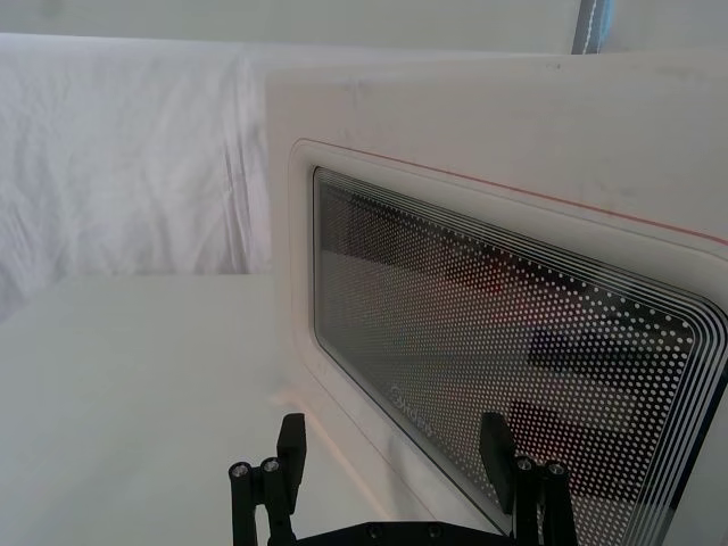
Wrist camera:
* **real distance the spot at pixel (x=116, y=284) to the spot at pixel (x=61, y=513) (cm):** 35.5
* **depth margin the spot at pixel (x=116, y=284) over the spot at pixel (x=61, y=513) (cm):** 30.0
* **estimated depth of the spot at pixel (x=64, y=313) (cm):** 50.3
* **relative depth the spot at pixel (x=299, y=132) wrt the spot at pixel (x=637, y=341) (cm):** 14.4
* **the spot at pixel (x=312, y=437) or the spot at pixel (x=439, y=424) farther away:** spot at pixel (x=312, y=437)
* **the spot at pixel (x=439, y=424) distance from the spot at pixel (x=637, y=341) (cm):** 11.2
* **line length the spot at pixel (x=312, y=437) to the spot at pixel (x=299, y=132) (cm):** 21.8
